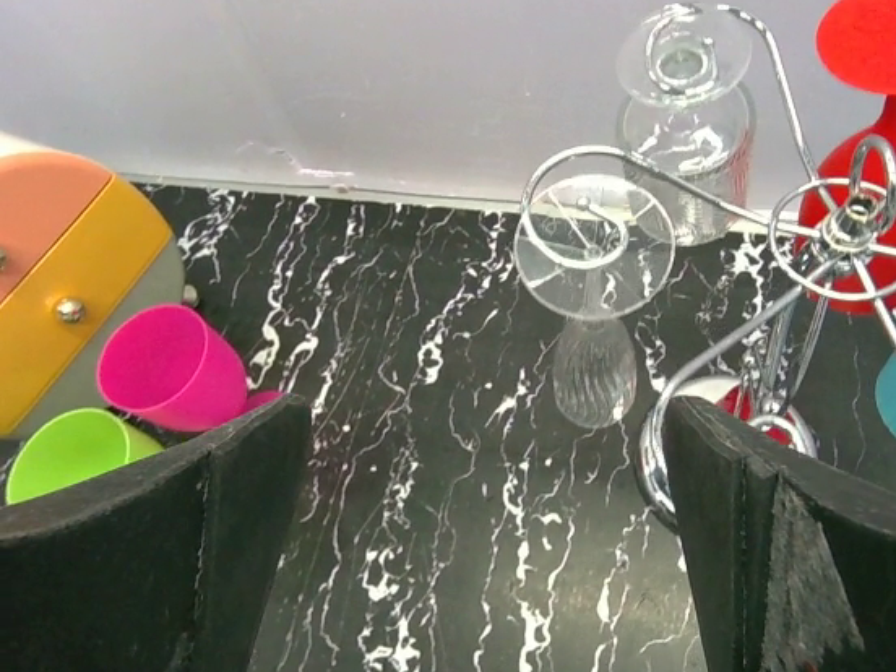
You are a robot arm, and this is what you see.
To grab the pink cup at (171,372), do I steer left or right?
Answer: Left.
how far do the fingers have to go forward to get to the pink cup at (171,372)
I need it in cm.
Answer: 22.0 centimetres along the approach axis.
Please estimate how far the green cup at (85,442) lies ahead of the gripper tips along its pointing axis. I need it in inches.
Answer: 5.8 inches in the pointing direction.
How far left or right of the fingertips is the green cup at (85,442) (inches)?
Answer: That's 11.7 inches left.
